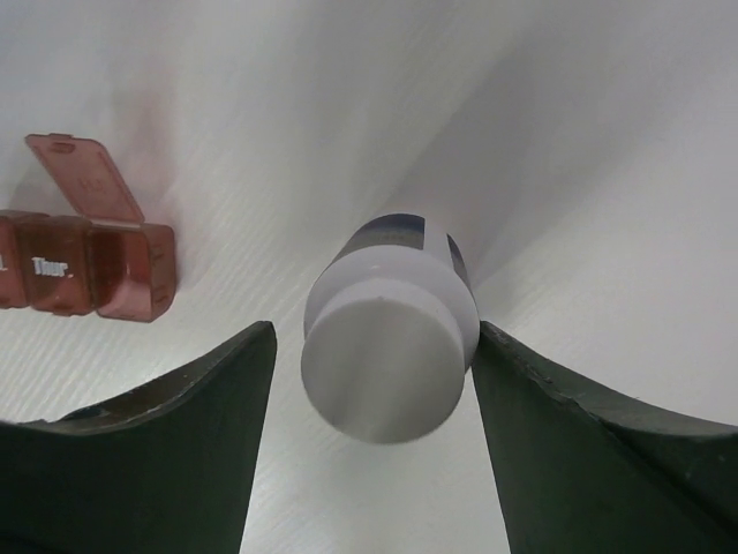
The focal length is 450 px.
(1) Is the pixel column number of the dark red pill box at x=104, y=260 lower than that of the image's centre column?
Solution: yes
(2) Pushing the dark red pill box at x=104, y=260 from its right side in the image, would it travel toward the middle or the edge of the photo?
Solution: the edge
